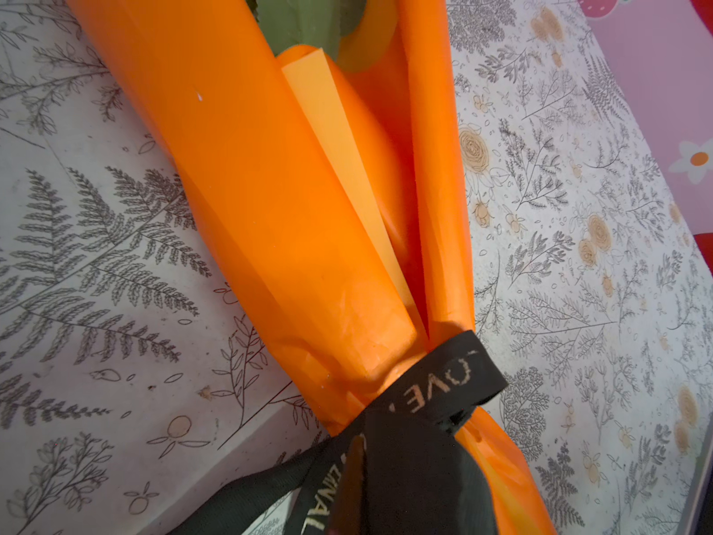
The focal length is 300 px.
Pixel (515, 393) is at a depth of 20.9 centimetres.
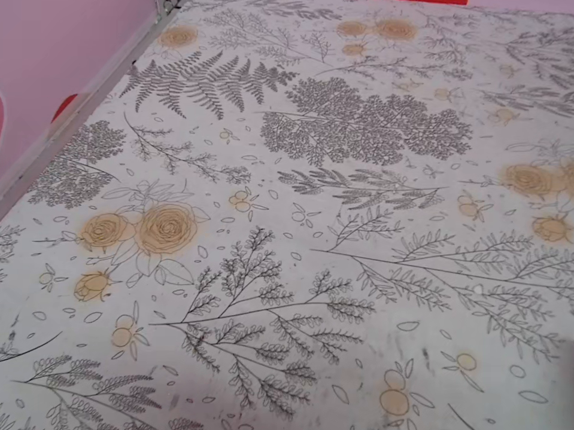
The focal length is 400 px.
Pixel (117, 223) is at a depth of 25.2 centimetres.
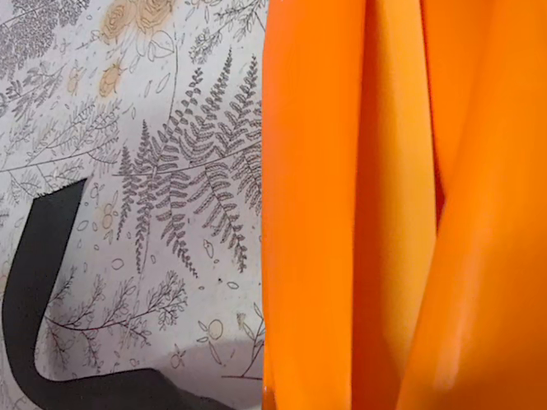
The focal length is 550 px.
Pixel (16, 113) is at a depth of 42.0 centimetres.
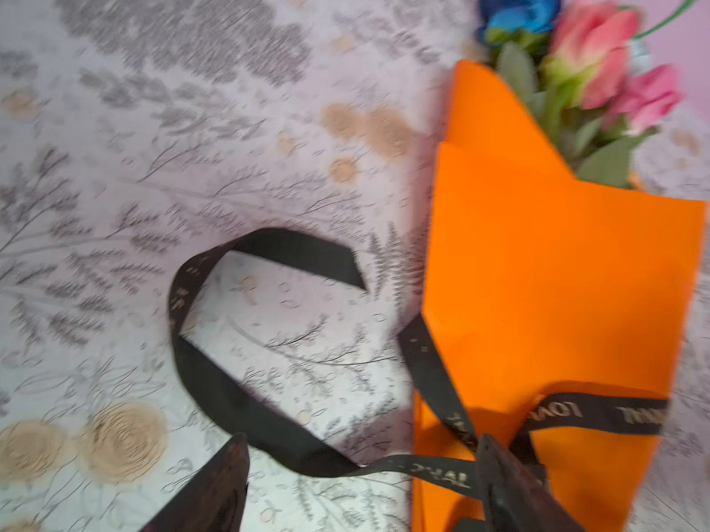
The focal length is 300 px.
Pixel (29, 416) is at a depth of 15.3 centimetres.
